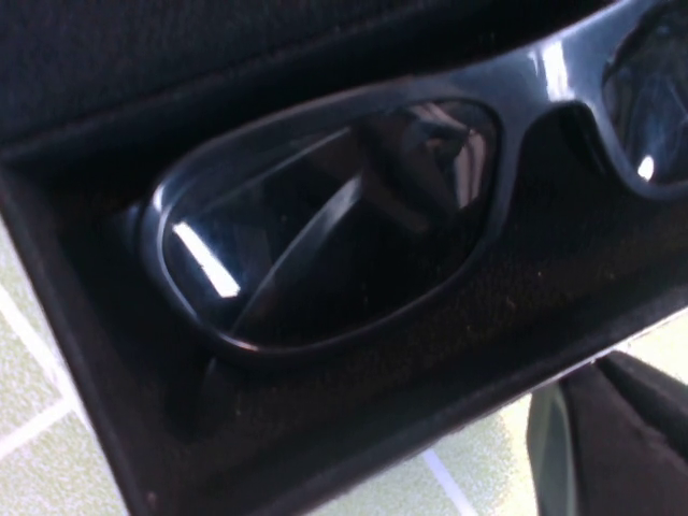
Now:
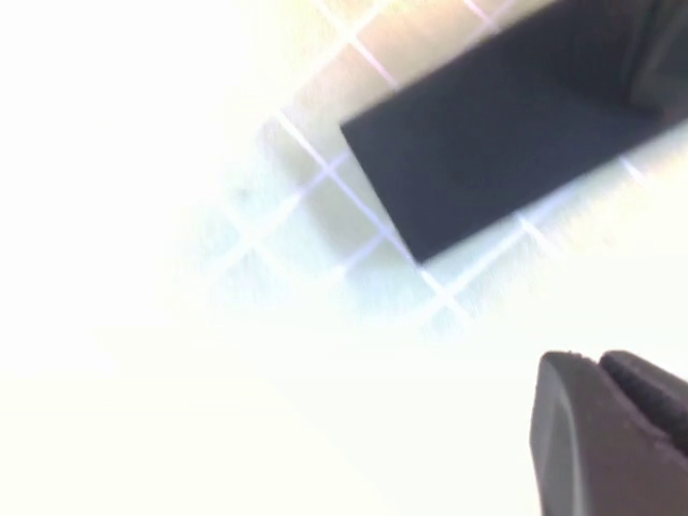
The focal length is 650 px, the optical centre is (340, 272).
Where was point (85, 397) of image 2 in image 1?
out of view
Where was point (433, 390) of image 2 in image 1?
out of view
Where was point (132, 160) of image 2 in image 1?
out of view
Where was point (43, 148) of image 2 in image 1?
out of view
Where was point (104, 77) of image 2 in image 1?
out of view
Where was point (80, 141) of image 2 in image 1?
out of view
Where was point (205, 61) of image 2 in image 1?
out of view
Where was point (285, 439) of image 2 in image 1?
out of view
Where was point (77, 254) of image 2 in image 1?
out of view
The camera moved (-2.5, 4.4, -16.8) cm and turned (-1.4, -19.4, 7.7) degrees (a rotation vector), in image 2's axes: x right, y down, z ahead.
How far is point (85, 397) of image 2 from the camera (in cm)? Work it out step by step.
In image 1: out of view, so can't triangulate
Depth: about 31.5 cm
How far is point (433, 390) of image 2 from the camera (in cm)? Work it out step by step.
In image 1: out of view, so can't triangulate
Depth: about 29.2 cm
